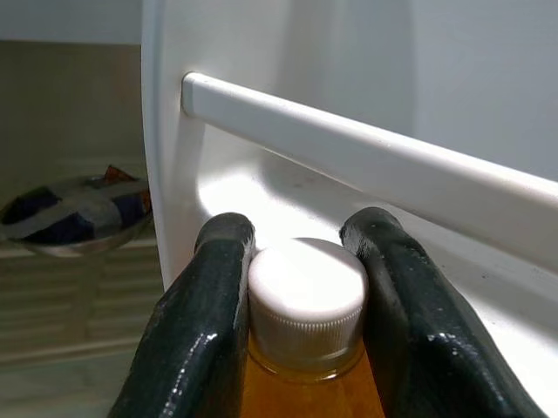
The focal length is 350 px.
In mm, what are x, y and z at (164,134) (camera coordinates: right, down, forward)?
(-41, -27, 127)

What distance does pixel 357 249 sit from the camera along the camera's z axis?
8.6 centimetres

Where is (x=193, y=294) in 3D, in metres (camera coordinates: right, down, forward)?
(-0.015, 0.016, 0.063)

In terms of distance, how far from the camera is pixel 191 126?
0.14m

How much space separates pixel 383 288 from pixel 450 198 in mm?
28

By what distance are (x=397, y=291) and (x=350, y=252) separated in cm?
1.9

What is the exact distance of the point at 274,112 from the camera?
11.3cm

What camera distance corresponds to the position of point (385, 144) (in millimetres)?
88

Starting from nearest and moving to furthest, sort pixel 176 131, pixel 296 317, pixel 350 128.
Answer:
pixel 296 317
pixel 350 128
pixel 176 131

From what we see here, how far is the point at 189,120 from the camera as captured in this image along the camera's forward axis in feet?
0.44

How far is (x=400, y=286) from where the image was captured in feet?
0.21

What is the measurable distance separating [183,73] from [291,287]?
9.1 cm

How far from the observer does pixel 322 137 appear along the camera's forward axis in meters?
0.10

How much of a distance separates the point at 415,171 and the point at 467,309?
0.114ft

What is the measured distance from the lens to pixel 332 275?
7.6 cm

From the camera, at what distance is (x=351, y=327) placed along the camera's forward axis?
0.235 ft

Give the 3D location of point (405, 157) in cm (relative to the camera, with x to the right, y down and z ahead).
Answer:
(3.1, -1.2, 8.5)

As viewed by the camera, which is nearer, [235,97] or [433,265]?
[433,265]

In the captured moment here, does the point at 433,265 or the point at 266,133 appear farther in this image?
the point at 266,133

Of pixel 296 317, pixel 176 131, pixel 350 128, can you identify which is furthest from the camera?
pixel 176 131

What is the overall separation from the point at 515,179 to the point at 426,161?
0.059 ft

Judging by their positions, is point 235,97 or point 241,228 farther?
point 235,97

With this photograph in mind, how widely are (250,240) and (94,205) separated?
0.43 m
